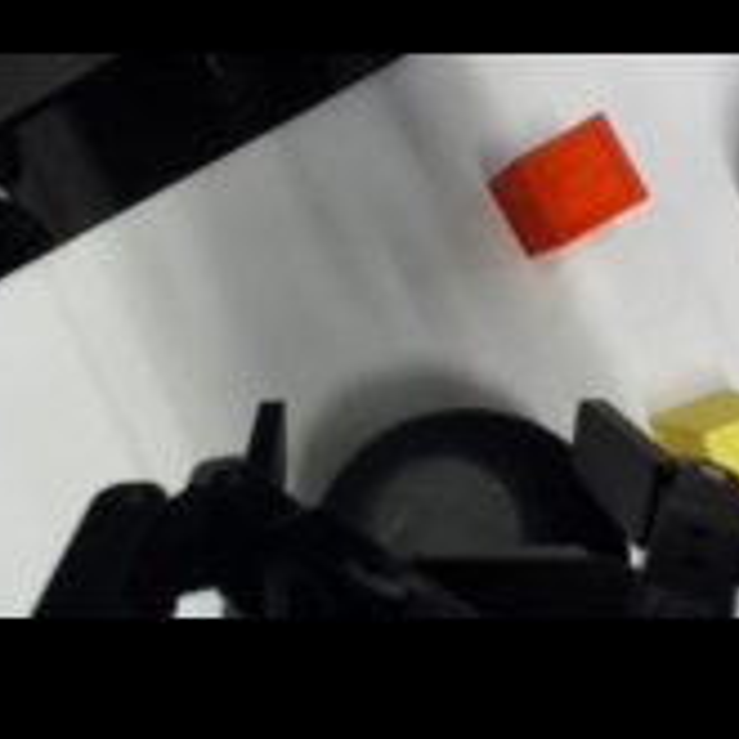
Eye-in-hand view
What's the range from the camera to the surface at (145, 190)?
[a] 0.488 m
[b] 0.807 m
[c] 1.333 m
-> c
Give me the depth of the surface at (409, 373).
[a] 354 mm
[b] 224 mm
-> a
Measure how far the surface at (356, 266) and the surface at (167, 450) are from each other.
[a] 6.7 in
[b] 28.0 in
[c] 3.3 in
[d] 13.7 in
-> a
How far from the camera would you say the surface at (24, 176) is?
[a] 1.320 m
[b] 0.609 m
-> a
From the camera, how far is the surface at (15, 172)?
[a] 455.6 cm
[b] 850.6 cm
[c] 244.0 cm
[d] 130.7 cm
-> d
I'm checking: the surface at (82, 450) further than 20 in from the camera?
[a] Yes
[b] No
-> b
